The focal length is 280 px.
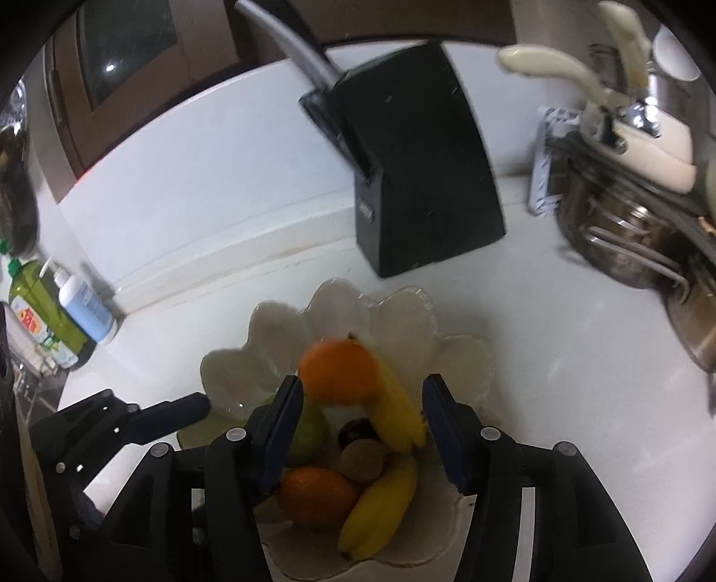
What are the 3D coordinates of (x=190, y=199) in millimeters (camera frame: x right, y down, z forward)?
(-223, -141, 289)

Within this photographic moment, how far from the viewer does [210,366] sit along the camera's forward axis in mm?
177

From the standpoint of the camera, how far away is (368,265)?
0.317 meters

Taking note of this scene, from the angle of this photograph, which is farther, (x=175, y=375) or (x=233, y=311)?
(x=233, y=311)

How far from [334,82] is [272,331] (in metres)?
0.196

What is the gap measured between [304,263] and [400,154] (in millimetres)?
192

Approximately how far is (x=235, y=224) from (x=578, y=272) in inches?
17.27

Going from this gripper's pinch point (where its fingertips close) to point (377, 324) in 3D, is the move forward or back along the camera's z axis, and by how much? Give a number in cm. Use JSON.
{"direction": "forward", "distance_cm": 7.3}

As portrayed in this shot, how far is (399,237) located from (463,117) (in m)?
0.131

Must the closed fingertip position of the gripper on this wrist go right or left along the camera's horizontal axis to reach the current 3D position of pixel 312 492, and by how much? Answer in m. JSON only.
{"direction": "left", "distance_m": 0.027}

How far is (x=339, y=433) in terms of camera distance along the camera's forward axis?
0.168 meters

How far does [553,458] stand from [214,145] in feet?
1.254

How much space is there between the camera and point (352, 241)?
0.354m

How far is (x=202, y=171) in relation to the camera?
26.7 centimetres

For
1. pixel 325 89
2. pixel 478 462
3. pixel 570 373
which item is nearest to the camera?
pixel 478 462

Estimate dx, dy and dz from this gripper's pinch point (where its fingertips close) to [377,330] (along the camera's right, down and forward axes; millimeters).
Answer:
(10, -20, 74)

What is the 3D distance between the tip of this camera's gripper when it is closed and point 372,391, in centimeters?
3.5

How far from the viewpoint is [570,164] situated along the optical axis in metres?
0.230

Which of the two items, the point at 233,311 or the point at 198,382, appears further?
the point at 233,311

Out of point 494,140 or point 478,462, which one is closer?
point 478,462

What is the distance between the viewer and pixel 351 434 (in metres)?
0.163

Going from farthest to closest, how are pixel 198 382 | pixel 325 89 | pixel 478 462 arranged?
pixel 198 382
pixel 325 89
pixel 478 462

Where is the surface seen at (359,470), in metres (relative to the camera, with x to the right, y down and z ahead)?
(-0.002, 0.088, 0.131)

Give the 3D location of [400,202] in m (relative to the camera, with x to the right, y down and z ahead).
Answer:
(0.035, -0.094, 0.231)

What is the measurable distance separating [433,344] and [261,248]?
0.274 m

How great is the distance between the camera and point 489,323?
23.3cm

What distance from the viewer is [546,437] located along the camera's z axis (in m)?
0.153
